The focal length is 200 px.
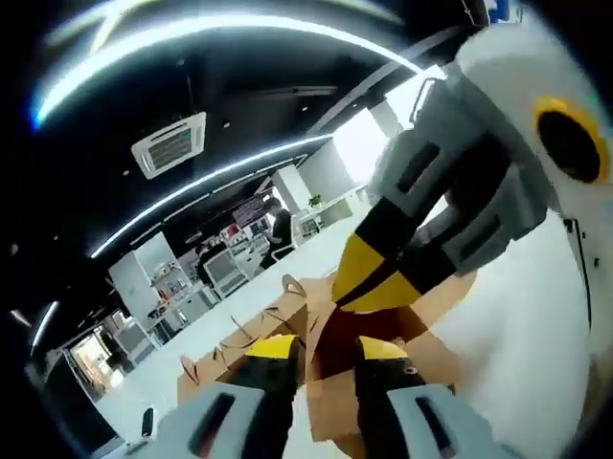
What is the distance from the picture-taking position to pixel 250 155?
3.719 meters

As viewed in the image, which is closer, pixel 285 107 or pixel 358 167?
pixel 285 107

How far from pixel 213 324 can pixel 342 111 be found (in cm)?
485.2

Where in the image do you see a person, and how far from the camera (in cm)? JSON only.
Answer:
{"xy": [281, 225], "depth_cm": 240.8}

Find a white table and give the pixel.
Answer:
[522,330]

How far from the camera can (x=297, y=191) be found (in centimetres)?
597.4

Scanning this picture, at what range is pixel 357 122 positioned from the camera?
13.993 feet

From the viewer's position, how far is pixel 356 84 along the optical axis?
9.672 feet

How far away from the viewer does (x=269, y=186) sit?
605.2 cm

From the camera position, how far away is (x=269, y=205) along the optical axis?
2.493 meters

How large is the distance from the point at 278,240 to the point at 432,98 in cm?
242.5

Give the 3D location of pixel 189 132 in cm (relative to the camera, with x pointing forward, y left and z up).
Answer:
(165.0, 150.4, 130.0)

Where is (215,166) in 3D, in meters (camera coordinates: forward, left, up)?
(3.188, 1.996, 1.497)

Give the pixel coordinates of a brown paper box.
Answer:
(442,295)

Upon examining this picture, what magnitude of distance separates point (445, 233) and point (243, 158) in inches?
169.99

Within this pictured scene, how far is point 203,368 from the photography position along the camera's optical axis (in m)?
0.206

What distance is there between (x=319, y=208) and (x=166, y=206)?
340.7 cm

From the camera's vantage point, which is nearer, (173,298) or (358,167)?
(173,298)

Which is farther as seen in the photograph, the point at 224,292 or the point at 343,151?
the point at 343,151

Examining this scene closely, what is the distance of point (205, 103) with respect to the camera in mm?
1590
